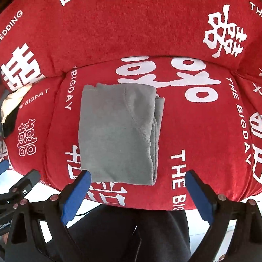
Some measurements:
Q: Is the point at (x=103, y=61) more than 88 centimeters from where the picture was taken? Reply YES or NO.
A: NO
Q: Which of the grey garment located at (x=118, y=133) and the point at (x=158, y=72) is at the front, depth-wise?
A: the grey garment located at (x=118, y=133)
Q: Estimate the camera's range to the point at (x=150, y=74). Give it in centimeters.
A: 39 centimeters
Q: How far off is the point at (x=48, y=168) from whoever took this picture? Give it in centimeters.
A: 41 centimeters
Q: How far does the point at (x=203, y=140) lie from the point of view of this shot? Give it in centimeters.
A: 31 centimeters
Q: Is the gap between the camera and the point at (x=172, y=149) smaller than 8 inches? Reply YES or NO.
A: NO
